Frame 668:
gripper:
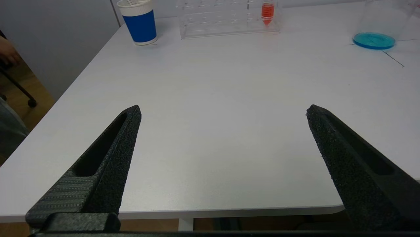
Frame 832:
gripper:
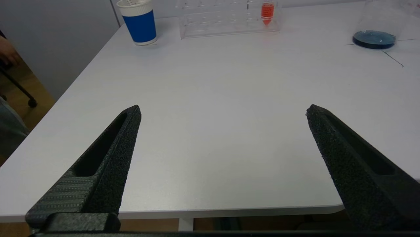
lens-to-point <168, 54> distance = 47.5 cm.
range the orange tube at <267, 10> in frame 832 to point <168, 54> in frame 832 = 25.2 cm.
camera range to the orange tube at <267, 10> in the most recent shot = 48.9 cm.
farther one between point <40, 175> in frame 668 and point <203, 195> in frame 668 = Point <40, 175> in frame 668.
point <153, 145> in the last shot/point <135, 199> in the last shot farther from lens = Point <153, 145> in the last shot.
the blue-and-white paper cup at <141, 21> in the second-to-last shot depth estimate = 48.3 cm.
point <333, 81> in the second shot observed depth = 34.7 cm.
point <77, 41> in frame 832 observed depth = 74.3 cm.
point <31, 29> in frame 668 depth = 71.6 cm.
